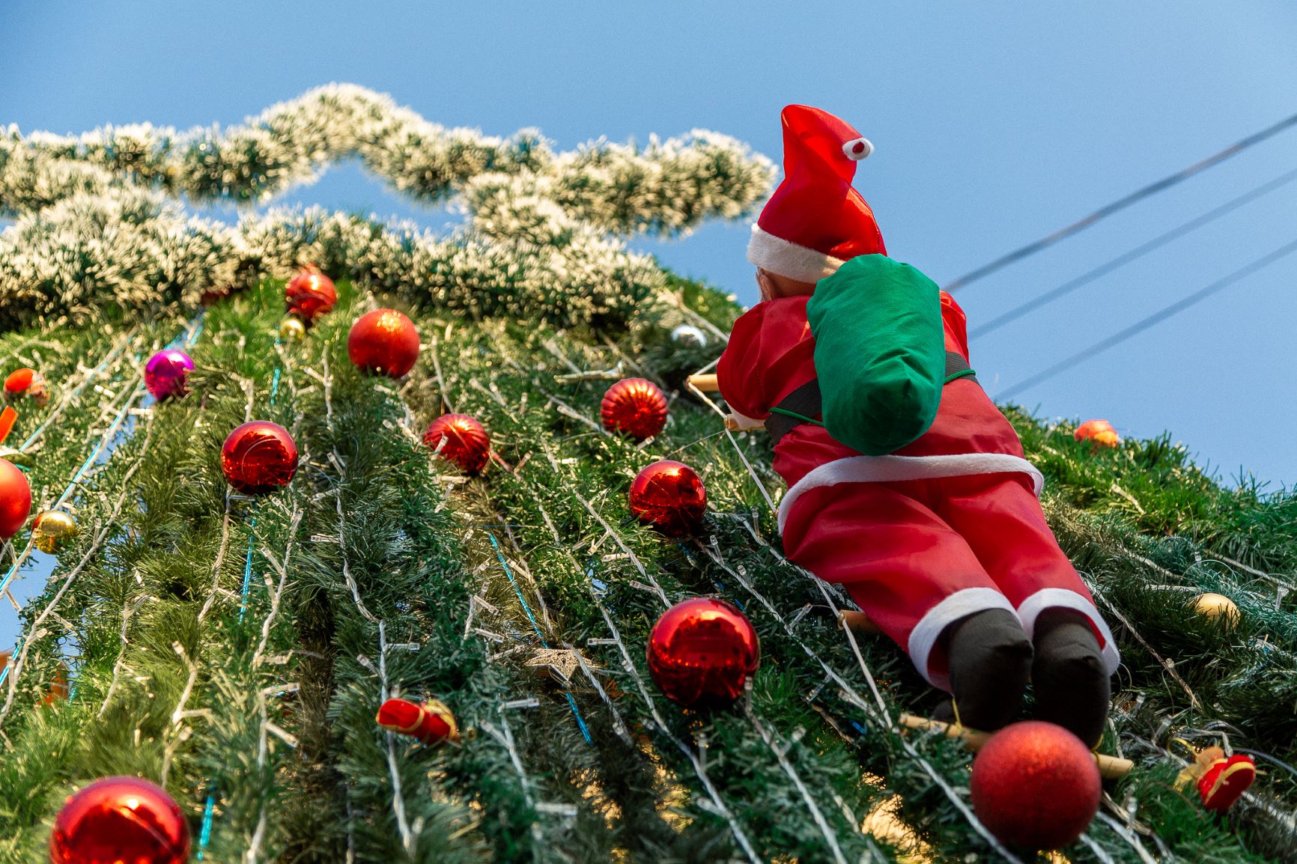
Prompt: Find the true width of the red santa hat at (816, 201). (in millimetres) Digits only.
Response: 97

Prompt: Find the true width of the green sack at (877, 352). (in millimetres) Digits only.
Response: 105

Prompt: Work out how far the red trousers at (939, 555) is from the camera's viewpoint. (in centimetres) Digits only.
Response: 110.8

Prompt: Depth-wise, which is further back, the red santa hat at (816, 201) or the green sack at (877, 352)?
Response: red santa hat

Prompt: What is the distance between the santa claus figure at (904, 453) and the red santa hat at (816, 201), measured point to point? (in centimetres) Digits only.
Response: 28.3

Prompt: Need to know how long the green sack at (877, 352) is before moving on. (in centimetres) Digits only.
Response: 16.0

